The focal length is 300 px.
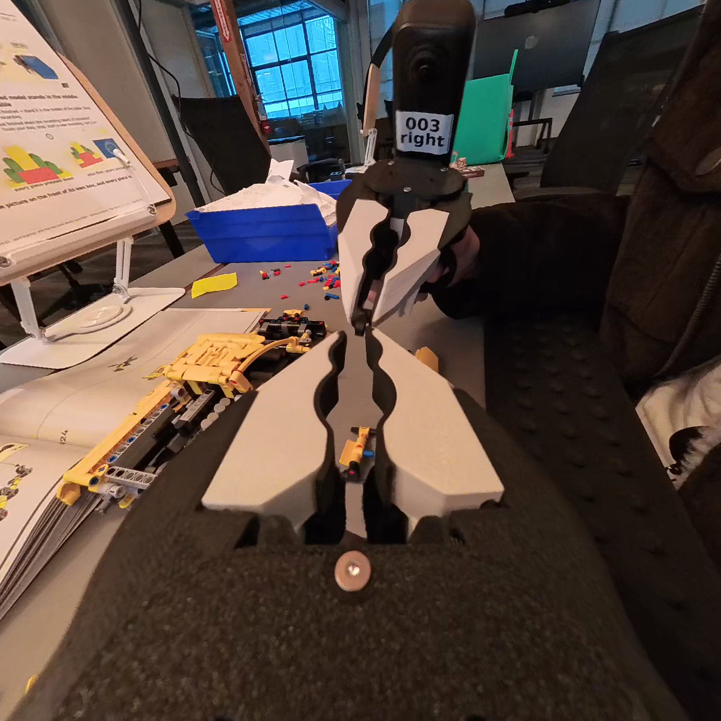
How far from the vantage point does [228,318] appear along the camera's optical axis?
0.439 meters

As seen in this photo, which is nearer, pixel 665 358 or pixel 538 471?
pixel 538 471

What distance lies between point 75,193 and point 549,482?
560mm

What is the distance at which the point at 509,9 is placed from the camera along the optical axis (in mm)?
4052

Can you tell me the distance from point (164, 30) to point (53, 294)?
406.9cm

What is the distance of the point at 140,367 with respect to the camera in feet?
1.175

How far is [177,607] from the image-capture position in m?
0.045

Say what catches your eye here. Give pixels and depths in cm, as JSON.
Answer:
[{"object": "small yellow sub-assembly", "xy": [357, 448], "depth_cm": 22.7}, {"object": "blue bin", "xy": [265, 234], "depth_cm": 56.6}, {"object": "part-built yellow car", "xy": [210, 359], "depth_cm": 24.5}, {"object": "open instruction book", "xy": [78, 394], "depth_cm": 29.5}]

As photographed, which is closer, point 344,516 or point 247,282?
point 344,516

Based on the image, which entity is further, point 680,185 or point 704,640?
point 680,185

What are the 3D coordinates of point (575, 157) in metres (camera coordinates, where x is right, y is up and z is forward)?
(0.735, 0.693, 1.035)

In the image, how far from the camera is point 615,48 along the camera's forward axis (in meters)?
0.951

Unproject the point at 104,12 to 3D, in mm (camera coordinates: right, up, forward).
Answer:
(-2733, 3720, 3230)

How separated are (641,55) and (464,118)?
49.3 centimetres

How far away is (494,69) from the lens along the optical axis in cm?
435.4

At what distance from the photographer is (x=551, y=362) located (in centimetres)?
26.0

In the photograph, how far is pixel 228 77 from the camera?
16.261ft
